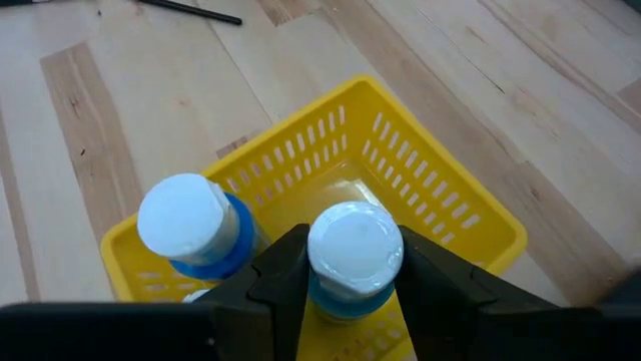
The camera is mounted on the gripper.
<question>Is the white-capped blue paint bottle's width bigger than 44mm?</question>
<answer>nope</answer>
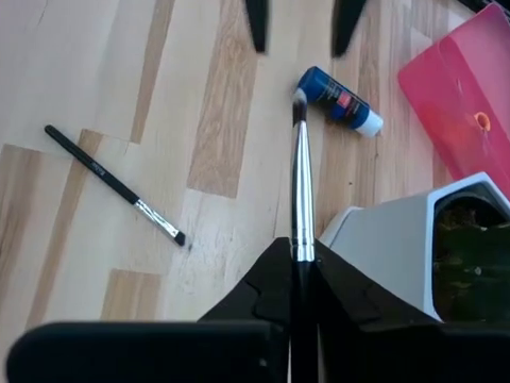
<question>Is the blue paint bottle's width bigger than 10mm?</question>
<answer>yep</answer>
